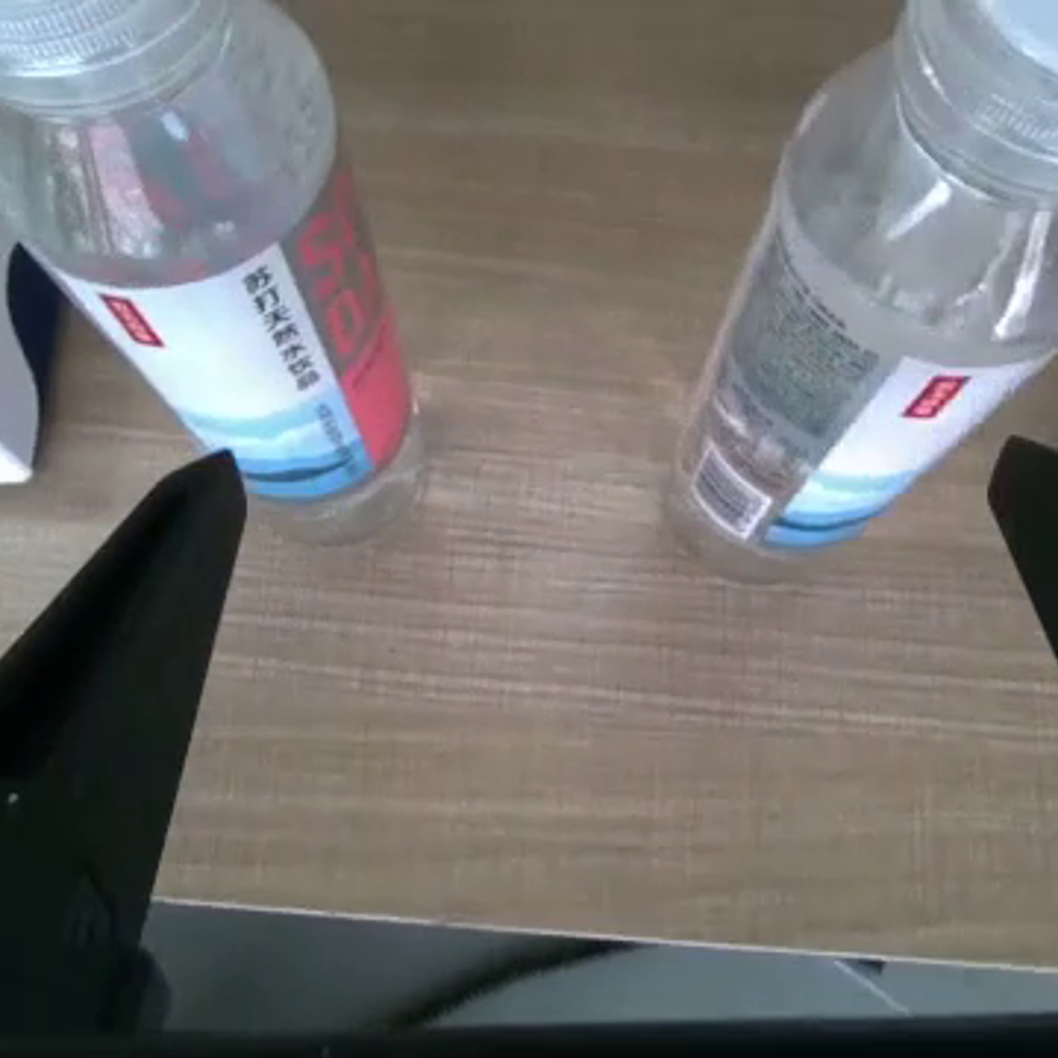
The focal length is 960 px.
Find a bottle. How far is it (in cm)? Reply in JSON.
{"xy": [166, 166], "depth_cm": 13.8}
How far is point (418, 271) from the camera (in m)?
0.329
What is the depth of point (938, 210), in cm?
13.7
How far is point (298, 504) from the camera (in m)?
0.256
